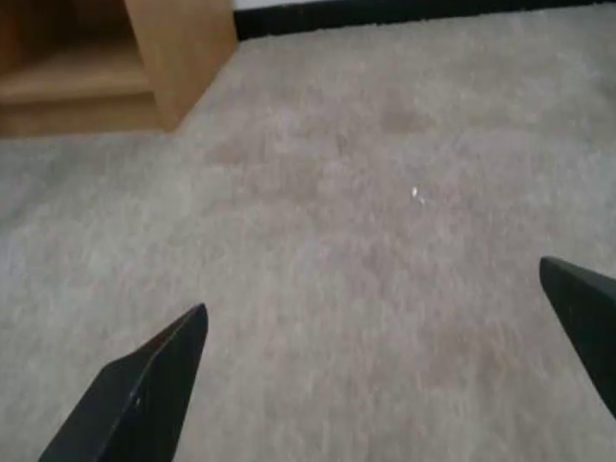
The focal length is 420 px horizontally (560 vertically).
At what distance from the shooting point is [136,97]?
705mm

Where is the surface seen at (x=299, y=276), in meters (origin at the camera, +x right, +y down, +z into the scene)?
(-0.007, 0.035, 0.431)

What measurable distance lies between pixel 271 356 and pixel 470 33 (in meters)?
0.609

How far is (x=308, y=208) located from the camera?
1.649ft

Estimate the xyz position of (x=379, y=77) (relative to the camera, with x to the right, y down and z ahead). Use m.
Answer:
(0.120, -0.193, 0.694)

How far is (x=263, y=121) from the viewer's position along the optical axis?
67.0cm

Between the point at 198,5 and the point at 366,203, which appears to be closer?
the point at 366,203

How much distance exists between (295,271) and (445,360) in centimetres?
16.8

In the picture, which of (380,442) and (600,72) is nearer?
(380,442)

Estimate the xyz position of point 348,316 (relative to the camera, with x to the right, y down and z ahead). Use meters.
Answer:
(0.038, 0.058, 0.385)

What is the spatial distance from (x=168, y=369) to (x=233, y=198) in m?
0.448

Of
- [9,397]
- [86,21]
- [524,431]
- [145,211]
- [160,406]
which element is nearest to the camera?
[160,406]

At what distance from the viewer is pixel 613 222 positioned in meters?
0.389

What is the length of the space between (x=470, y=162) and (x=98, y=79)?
0.604 m

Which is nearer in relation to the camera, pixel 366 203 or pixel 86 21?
pixel 366 203

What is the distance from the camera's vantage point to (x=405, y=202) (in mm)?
474

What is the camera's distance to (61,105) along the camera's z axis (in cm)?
75.0

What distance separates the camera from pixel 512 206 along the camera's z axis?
434 mm

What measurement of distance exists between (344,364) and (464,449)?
0.353 ft

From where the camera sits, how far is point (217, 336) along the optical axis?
402 millimetres

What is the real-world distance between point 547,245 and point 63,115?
2.504 feet

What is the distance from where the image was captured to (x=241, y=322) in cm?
40.8

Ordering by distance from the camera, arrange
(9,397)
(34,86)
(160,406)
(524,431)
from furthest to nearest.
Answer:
(34,86) → (9,397) → (524,431) → (160,406)
